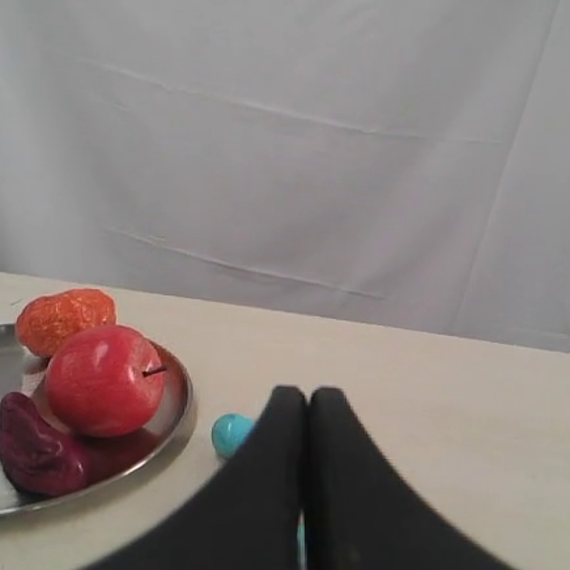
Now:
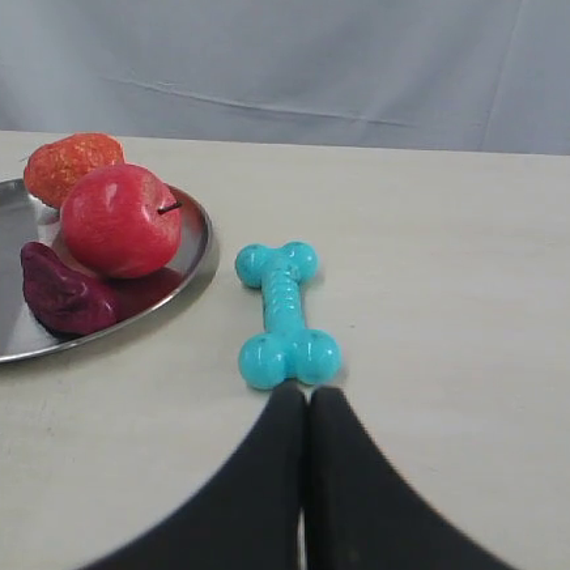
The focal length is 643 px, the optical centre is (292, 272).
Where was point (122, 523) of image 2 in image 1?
out of view
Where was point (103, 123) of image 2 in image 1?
[94, 269]
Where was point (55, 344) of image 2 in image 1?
[19, 505]
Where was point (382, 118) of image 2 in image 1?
[361, 290]
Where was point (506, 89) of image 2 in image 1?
[477, 276]
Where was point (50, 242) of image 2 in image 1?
[30, 392]
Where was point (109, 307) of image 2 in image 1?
[81, 469]
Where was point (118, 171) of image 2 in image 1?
[110, 332]
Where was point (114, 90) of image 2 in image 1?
[110, 240]
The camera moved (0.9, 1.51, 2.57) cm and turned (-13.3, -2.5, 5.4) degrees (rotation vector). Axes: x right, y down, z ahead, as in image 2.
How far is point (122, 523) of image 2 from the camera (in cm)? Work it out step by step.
Same point in image 1: out of view, so can't triangulate
Depth by eye ≈ 30.7 cm
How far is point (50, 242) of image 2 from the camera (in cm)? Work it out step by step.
Same point in image 1: (30, 392)
Lens distortion: small
Corrected for the turn = (30, 392) rotated by (13.3, 2.5, -5.4) degrees = (72, 263)
Parallax in x = 72 - 50 = 22 px
Pixels from centre = 72 - 292 = -220 px
Depth = (focal length × move right - pixels from centre × move ahead) / parallax = (643 × 0.9 - (-220) × 2.57) / 22 = (578.7 - (-565.4)) / 22 = 1144.1 / 22 = 52.0 cm
